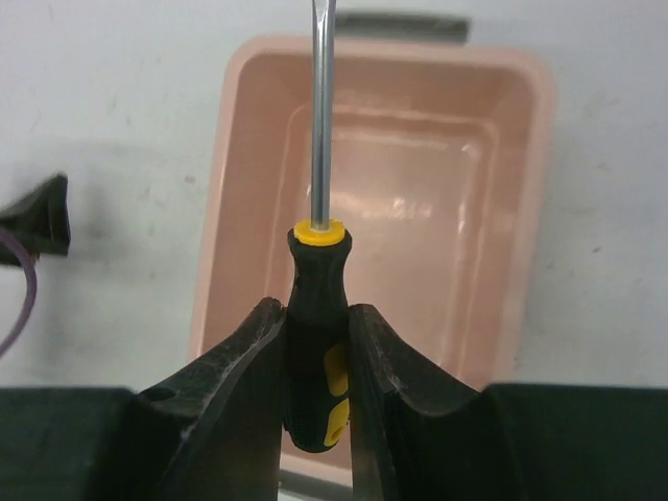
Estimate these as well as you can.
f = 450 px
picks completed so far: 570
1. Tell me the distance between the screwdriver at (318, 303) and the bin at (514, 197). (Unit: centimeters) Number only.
23.4
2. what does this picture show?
a robot-style gripper holding a black and yellow screwdriver over a pinkish plastic bin on a pale surface.
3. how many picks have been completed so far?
570 picks
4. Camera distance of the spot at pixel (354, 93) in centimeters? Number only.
37.0
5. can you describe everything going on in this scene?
a black gripper is holding a screwdriver by its black and yellow handle, with the metal shaft pointing away. behind it there's an empty-looking pinkish plastic bin on a pale, whitish surface. a dark object and a purplish curved cord-like thing poke in from the left side.
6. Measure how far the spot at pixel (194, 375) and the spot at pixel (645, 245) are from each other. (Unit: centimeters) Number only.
43.6
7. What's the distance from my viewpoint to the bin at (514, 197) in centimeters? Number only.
31.2
